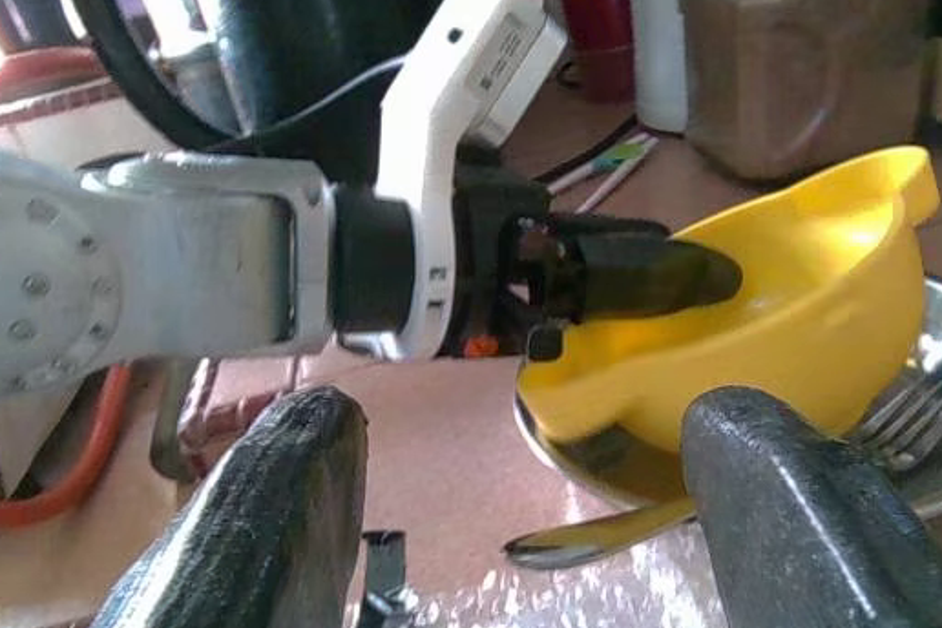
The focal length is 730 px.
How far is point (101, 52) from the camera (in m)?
0.371
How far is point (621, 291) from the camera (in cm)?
24.0
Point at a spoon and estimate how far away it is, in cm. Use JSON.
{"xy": [568, 546], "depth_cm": 18.2}
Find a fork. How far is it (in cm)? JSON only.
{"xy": [902, 429], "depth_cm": 23.8}
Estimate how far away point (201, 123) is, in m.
0.424
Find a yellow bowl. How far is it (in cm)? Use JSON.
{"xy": [816, 329], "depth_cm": 20.4}
